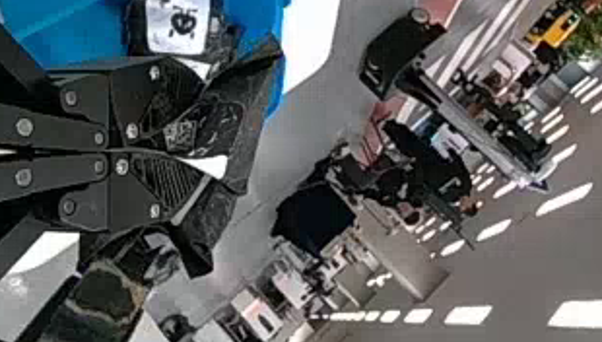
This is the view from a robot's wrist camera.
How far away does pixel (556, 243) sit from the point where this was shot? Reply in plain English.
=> I'd estimate 460.3 centimetres.
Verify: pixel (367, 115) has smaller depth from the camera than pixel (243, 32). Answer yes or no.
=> no
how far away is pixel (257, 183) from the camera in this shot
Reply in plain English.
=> 393.0 centimetres.
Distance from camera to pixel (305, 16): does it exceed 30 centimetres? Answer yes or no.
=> yes
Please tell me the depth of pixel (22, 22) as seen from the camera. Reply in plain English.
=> It's about 26.6 centimetres away.
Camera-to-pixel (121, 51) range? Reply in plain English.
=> Looks like 42.8 centimetres.
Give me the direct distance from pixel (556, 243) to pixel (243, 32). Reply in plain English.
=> Around 518.6 centimetres.
